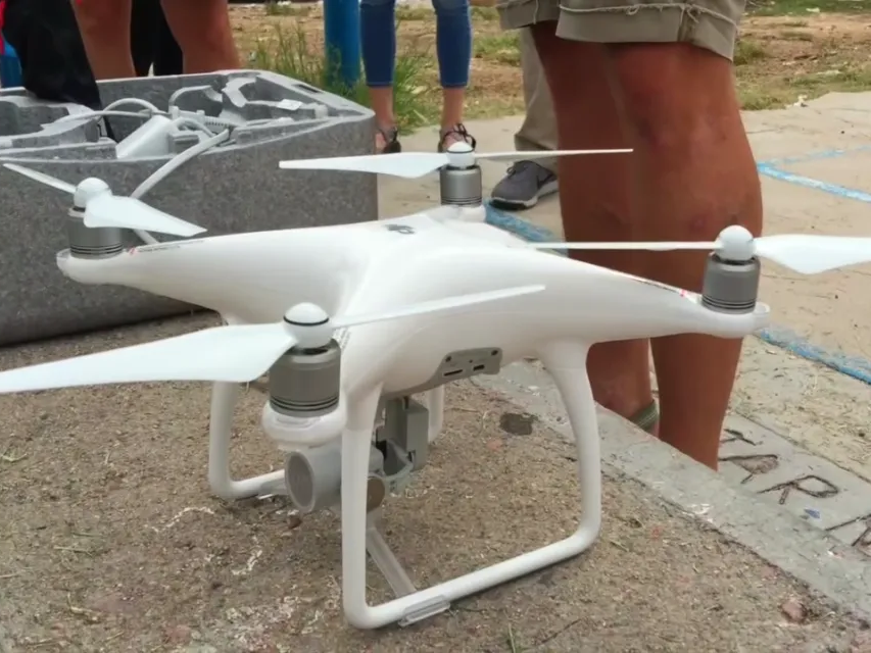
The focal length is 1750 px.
### Quick check: width of the drone landing gear leg at (478, 579) (centimeters)? Roughly is fine.
14 cm

